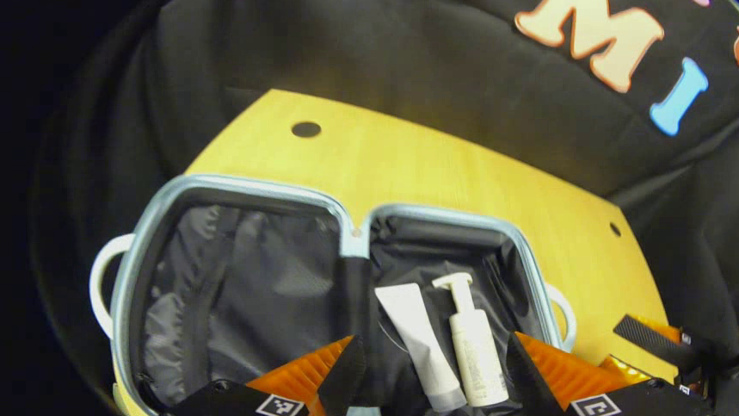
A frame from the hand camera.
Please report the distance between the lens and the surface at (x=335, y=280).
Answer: 25.2 cm.
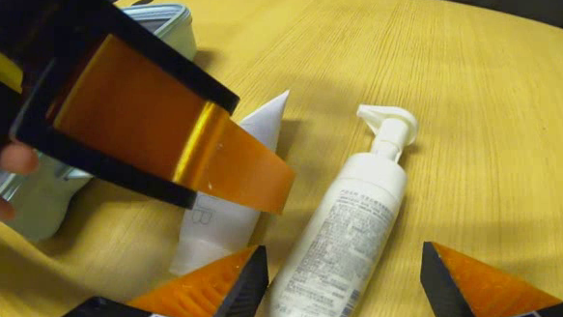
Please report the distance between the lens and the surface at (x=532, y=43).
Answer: 31.3 cm.
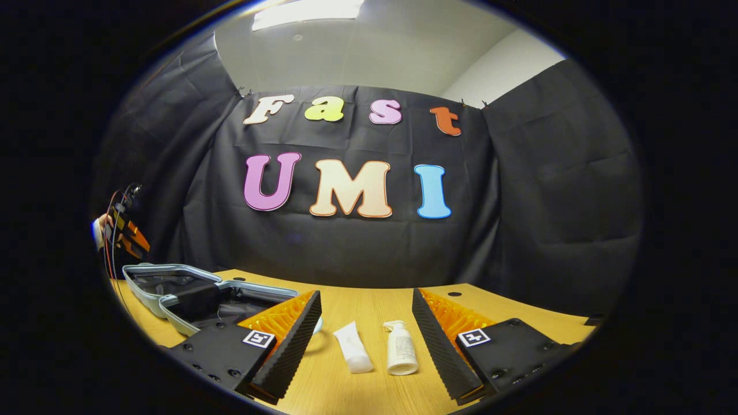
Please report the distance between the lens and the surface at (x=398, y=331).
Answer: 28.7 cm.
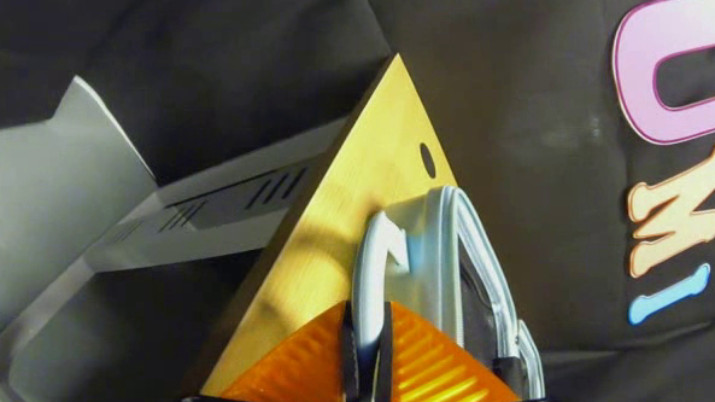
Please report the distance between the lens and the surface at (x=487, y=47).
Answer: 54.5 cm.
